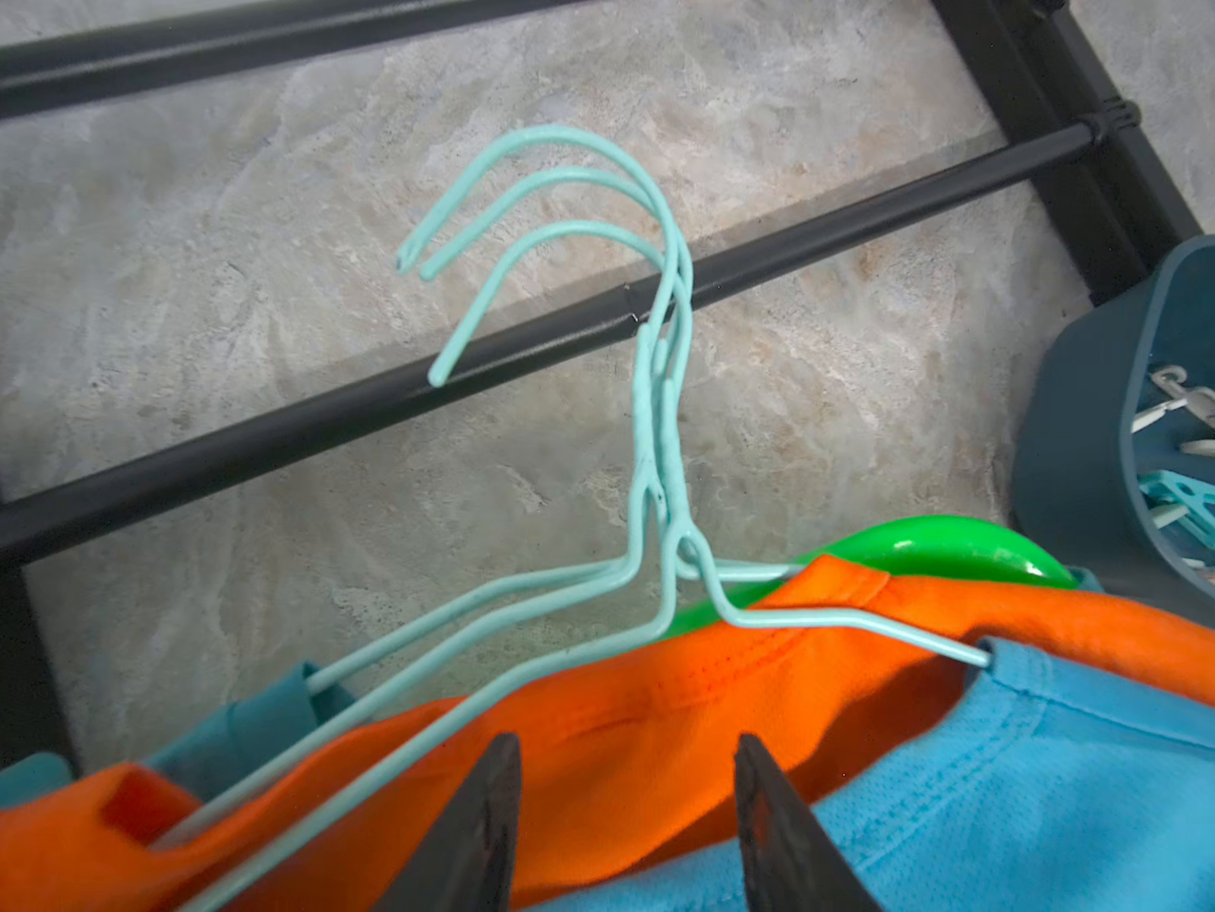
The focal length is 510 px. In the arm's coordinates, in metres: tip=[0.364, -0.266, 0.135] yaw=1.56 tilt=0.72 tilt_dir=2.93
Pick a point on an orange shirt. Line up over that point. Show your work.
Orange shirt: pixel (698, 679)
Where the gripper would land: (616, 731)
Error right in the image ~ 0.019 m
Error up in the image ~ 0.009 m
Image right, in the arm's axes = (cos(yaw), sin(yaw)) = (cos(1.56), sin(1.56)) = (0.011, 1.000)
Image up, in the arm's axes = (-sin(yaw), cos(yaw)) = (-1.000, 0.011)
Move = error right * image right + error up * image up = 0.019 * (0.011, 1.000) + 0.009 * (-1.000, 0.011) = (-0.009, 0.019) m
Target = tip + move = (0.364, -0.266) + (-0.009, 0.019) = (0.355, -0.247) m
Distance to move = sqrt((-0.009)**2 + 0.019**2) = 0.021 m
Lined up before the move (within 0.02 m)? 0.021 >= 0.02, so no
